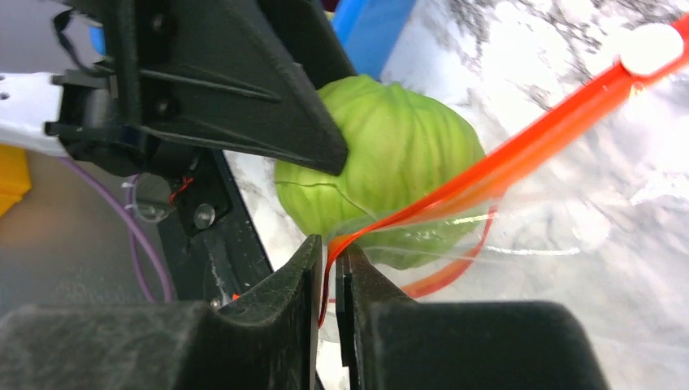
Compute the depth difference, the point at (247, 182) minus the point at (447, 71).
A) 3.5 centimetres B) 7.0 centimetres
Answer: B
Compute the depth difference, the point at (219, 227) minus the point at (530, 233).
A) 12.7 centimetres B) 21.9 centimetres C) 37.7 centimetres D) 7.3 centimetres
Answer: A
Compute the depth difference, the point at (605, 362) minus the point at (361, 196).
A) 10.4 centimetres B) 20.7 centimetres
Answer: A
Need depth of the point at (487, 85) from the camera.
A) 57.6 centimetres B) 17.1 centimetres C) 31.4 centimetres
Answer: C
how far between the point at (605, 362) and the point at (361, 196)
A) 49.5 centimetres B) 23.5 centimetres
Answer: B
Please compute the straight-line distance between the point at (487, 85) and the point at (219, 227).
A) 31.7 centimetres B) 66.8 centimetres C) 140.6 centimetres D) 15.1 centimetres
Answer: A
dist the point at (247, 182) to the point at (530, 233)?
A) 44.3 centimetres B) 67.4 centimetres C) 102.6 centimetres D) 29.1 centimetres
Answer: D
